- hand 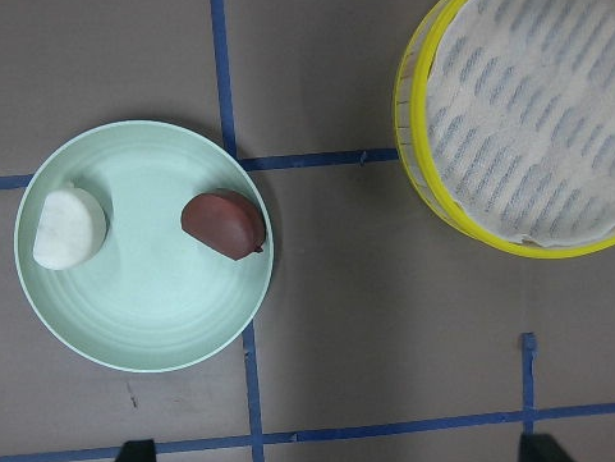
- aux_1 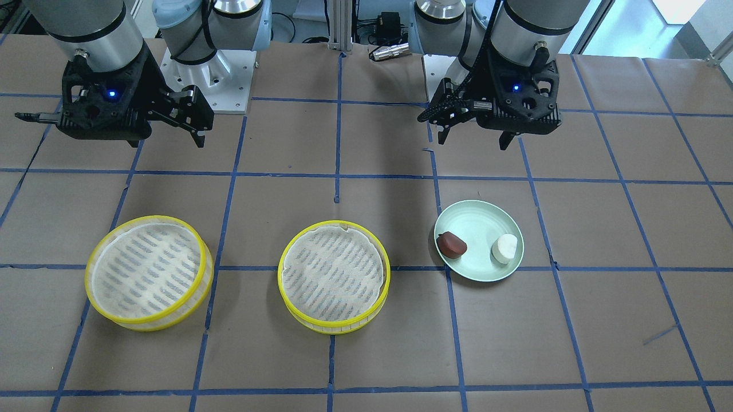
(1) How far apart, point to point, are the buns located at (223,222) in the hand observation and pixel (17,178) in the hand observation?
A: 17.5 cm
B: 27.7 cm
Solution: A
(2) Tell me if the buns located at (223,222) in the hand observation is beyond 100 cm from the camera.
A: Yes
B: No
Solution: B
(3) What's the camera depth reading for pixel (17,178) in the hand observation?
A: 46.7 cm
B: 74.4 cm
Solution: A
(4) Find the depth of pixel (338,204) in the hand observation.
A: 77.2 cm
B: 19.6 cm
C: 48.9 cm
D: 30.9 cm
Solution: C
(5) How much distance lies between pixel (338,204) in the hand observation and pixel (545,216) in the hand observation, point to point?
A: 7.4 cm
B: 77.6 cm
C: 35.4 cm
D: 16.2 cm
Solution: D
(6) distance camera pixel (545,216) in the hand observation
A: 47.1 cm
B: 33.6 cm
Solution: A
